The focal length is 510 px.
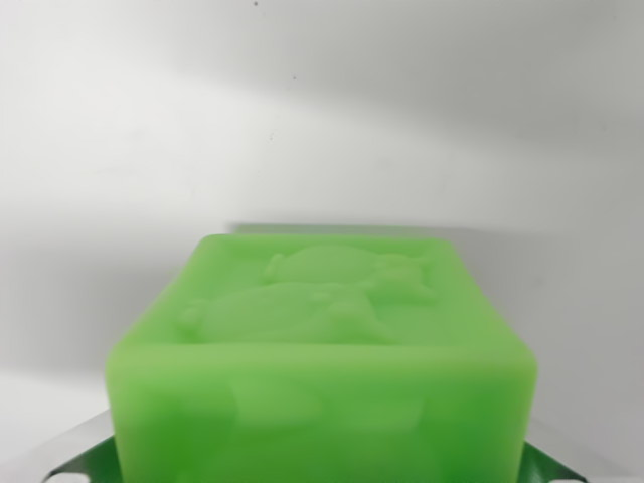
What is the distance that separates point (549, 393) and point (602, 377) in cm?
1.3

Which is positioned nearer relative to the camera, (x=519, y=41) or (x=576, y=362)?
(x=519, y=41)

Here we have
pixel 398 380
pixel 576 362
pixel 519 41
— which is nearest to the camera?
pixel 398 380

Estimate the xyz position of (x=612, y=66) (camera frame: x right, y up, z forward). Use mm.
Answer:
(58, 36, 106)

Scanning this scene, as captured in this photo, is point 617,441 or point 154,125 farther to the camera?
point 617,441

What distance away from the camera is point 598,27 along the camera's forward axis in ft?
0.34

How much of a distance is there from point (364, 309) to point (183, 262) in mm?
57

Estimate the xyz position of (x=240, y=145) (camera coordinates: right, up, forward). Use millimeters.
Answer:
(-19, 21, 112)

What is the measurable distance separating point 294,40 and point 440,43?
3.0 cm

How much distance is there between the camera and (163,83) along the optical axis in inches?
4.25

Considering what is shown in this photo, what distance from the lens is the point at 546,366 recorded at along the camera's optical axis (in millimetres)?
127

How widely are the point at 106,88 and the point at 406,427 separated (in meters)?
0.09

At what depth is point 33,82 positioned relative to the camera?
10.8 centimetres

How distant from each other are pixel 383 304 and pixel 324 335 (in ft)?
0.05

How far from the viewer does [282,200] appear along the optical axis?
0.378ft

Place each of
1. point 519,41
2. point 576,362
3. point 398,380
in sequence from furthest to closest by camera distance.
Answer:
point 576,362, point 519,41, point 398,380

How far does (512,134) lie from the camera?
0.11 m

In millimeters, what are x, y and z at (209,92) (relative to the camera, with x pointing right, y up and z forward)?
(-25, 32, 108)

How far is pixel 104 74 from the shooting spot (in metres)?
0.11

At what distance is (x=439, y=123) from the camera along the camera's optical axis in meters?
0.11

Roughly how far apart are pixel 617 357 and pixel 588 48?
73 millimetres

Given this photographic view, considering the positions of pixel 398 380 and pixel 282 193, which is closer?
pixel 398 380

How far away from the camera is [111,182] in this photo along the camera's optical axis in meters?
0.11
